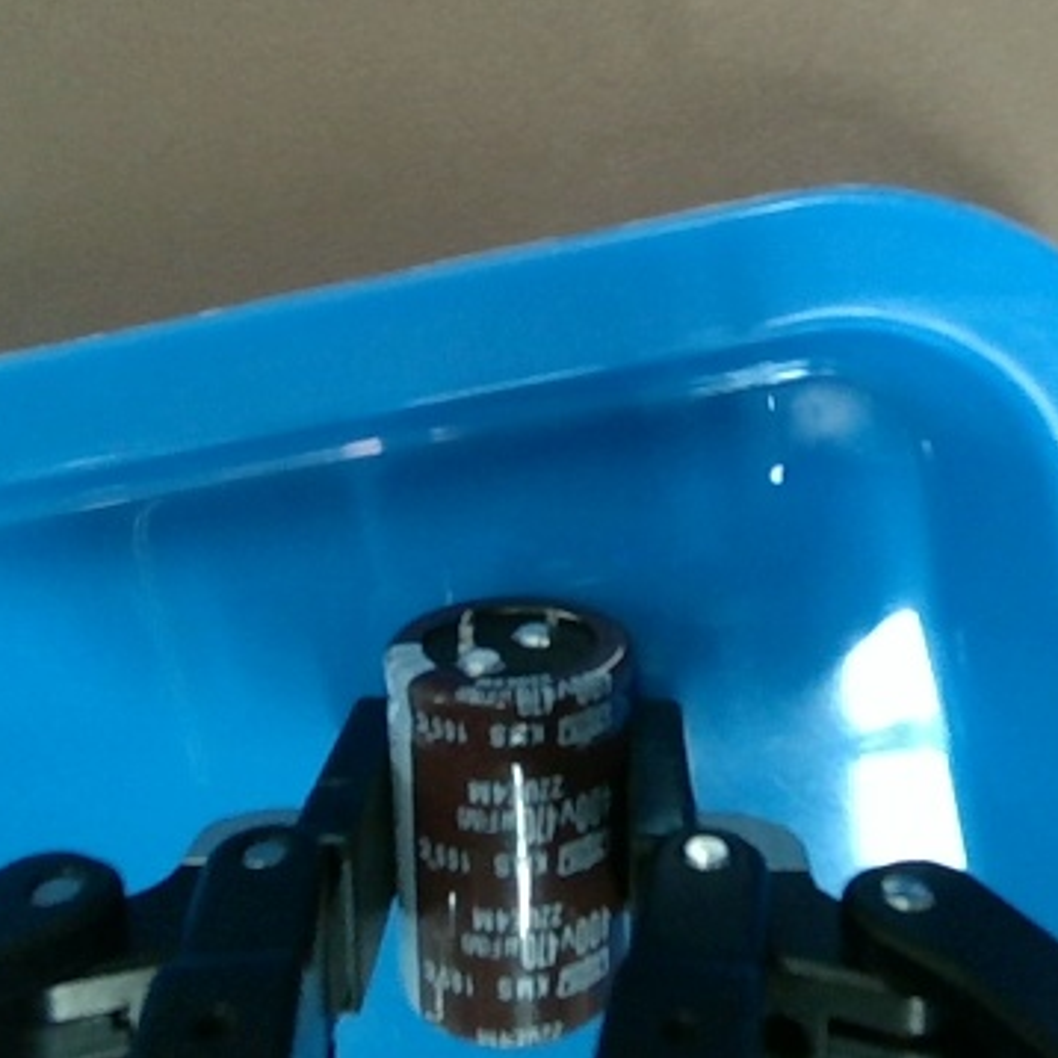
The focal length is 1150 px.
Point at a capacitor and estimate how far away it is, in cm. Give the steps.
Location: (512, 687)
Endpoints: (397, 829), (621, 817)
Span in pixels = √((621 − 397)² + (829 − 817)²) = 224 px
Real span ≈ 2.7 cm
Distance = focal length × real span ÷ span in pixels = 1150 × 2.7 ÷ 224 = 13.9 cm
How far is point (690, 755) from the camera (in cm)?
15.8
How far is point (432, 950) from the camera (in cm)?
13.5
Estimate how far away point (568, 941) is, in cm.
13.4
